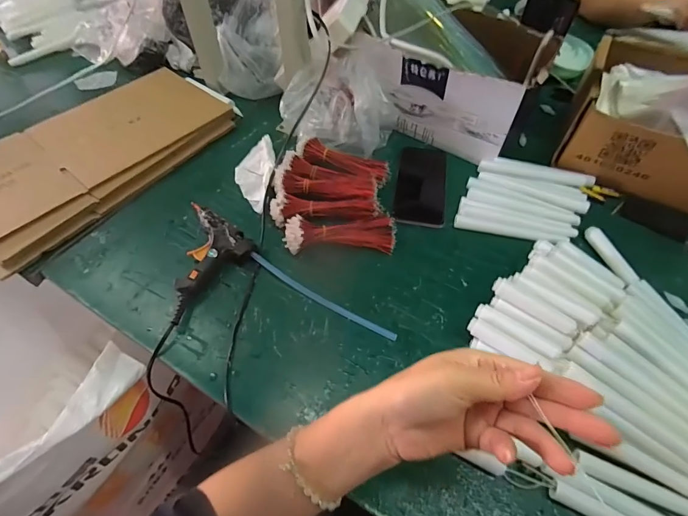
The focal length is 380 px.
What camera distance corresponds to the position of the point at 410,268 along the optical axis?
48.9 cm

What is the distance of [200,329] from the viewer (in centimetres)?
44.3

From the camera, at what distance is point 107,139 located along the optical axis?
1.953ft

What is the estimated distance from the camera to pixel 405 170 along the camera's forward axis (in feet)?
2.264

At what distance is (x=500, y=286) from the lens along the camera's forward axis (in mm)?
420

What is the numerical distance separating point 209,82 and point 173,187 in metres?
0.244

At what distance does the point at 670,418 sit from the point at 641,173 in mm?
337

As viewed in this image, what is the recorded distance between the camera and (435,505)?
34.2 centimetres

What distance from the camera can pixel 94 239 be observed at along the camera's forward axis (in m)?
0.518

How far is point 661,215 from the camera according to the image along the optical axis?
544mm

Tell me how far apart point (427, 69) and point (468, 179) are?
6.50 inches

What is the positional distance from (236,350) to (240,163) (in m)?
0.310

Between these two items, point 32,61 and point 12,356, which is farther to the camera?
point 32,61

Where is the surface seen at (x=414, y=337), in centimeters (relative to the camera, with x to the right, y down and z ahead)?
(8.1, 9.1, 43.4)

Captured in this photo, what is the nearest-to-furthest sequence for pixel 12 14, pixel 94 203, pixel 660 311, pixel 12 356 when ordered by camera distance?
pixel 660 311 → pixel 94 203 → pixel 12 356 → pixel 12 14

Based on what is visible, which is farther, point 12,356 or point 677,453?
point 12,356

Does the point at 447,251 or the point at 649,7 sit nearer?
the point at 447,251

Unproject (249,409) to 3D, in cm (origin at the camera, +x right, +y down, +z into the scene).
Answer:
(-9.7, 15.6, 39.1)

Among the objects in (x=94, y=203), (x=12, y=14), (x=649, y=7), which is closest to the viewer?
(x=94, y=203)

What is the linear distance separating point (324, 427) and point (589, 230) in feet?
1.476

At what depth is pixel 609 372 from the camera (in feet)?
1.262

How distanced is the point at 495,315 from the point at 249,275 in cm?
29.5

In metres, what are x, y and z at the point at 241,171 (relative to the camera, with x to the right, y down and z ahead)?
(-0.159, -0.134, 0.587)
